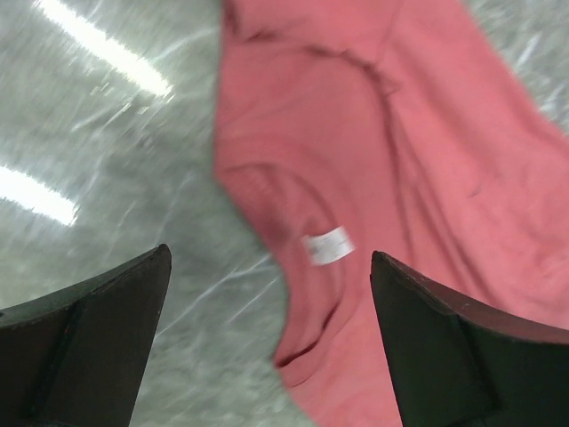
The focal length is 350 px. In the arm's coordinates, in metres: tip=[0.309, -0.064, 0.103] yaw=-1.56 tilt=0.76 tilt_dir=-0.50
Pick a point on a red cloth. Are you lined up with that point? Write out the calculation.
Red cloth: pixel (374, 119)
Going straight down, the gripper lands at: (215, 211)
Error right in the image ≈ 0.122 m
Error up in the image ≈ 0.063 m
Image right, in the arm's axes = (cos(yaw), sin(yaw)) = (cos(-1.56), sin(-1.56)) = (0.011, -1.000)
Image up, in the arm's axes = (-sin(yaw), cos(yaw)) = (1.000, 0.011)
Move = error right · image right + error up · image up = 0.122 · (0.011, -1.000) + 0.063 · (1.000, 0.011) = (0.064, -0.121) m
New position = tip + move = (0.309, -0.064) + (0.064, -0.121) = (0.373, -0.185) m
Length of the move = √(0.064² + (-0.121)²) = 0.137 m
Lined up (within 0.02 m)? 0.137 ≥ 0.02, so no
